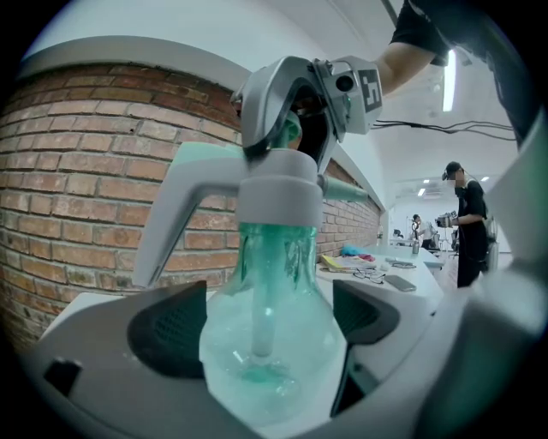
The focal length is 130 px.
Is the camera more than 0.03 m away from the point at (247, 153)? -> yes
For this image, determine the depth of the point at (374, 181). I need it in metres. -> It's roughly 1.257 m from the lens.
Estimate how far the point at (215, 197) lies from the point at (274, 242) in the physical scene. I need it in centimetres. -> Approximately 34.6 cm.
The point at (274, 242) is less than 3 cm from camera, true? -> no
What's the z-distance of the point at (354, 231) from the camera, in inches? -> About 45.5 in.
